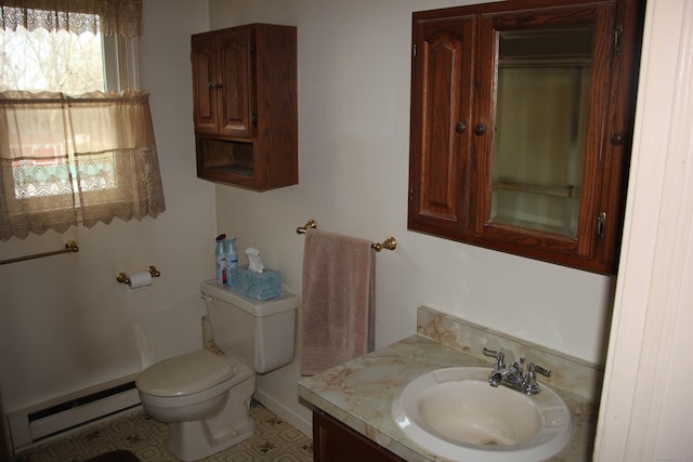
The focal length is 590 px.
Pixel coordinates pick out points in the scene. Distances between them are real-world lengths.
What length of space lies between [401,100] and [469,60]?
416 millimetres

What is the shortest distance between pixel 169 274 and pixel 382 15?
1.70 m

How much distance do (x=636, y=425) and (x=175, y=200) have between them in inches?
103

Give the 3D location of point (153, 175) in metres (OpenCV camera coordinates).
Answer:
(-0.90, -0.26, 2.73)

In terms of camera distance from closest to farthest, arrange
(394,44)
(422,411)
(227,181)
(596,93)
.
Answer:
(596,93) → (422,411) → (394,44) → (227,181)

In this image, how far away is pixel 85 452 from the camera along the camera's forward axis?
2664mm

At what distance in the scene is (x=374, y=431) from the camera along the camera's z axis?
1.52 metres

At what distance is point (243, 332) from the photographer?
106 inches

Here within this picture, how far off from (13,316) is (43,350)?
0.70 feet

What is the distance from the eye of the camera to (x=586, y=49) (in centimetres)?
141

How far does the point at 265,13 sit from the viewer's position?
252 cm

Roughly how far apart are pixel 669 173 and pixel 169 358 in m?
2.65

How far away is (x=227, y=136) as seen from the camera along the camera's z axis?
250 cm

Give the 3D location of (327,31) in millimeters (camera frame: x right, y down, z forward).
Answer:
(-73, -763, 2254)

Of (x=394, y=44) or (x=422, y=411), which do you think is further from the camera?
(x=394, y=44)

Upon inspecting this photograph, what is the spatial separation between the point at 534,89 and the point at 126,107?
5.91 feet

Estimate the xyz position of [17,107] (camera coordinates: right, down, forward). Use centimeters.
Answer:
(-129, -49, 231)

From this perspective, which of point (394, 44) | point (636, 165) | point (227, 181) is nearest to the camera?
point (636, 165)

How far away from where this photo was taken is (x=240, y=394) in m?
2.80

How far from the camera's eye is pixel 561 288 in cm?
169

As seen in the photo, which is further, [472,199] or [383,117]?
[383,117]

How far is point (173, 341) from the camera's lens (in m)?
3.08

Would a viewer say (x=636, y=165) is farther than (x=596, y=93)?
No
